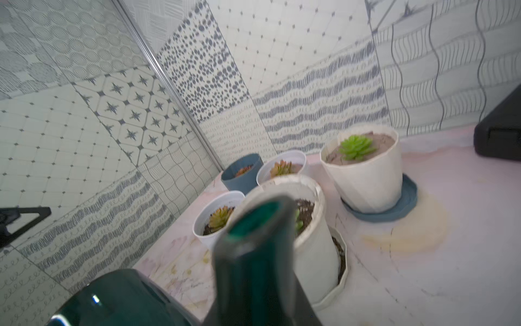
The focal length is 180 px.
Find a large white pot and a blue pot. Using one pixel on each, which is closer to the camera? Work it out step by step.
Large white pot: at (368, 181), depth ≈ 30.7 cm
Blue pot: at (243, 184), depth ≈ 50.2 cm
Comparison: 30.7 < 50.2
Closer: large white pot
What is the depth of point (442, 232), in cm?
27.8
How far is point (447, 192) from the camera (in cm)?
32.2
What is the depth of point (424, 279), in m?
0.244
